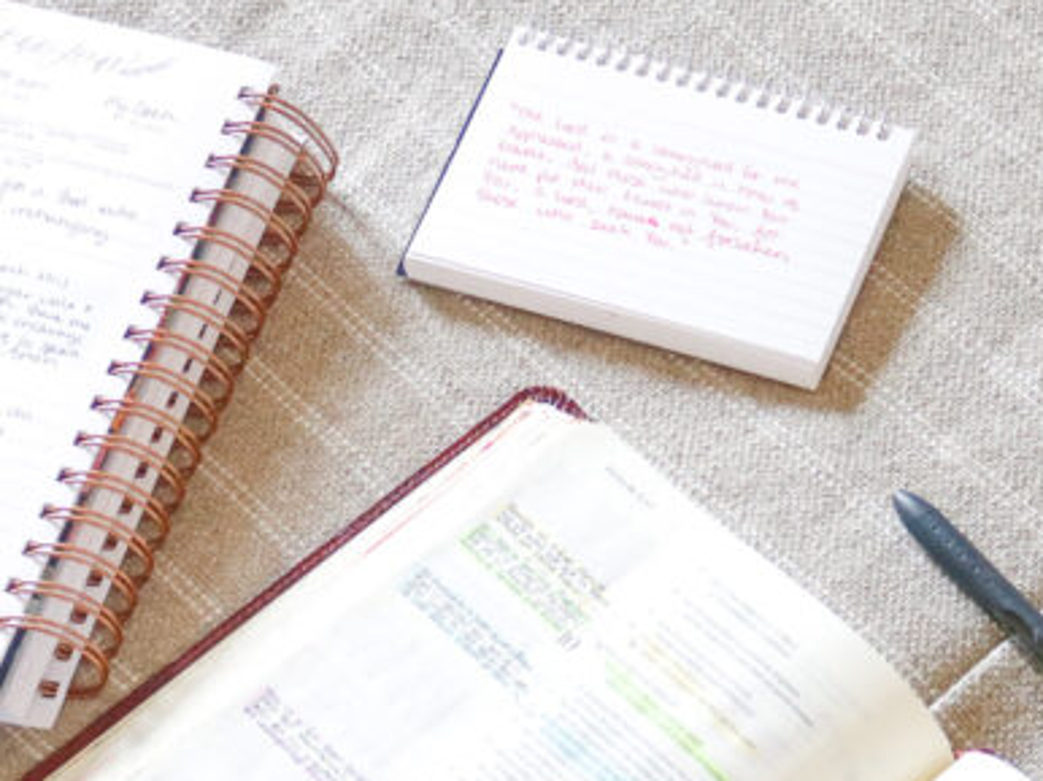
Operator: How long is the small notepad? A rough figure will do.
Robot: 13 centimetres
Operator: What is the Euclidean distance between the notepad spiral wire at column 171, row 387 and the bible page at column 487, row 774? A rough figure will do.
Robot: 15 centimetres
Operator: camera to the small notepad distance pls
A rough figure will do.
Robot: 116 centimetres
Operator: How far does the bible page at column 487, row 774 lie from the point of view of this shot? A rough figure will do.
Robot: 107 centimetres
